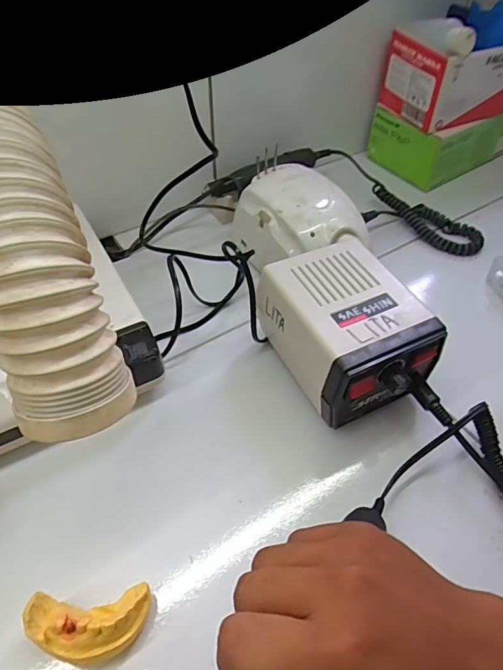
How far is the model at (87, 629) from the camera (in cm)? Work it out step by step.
Opposite edges: (22, 622), (150, 610)
True size ≈ 7.5 cm
Size in the image = √((150 - 22)² + (622 - 610)²) = 129 px
Focal length ≈ 470 px
Depth = focal length · true size / size in the image = 470 · 7.5 / 129 = 27.3 cm
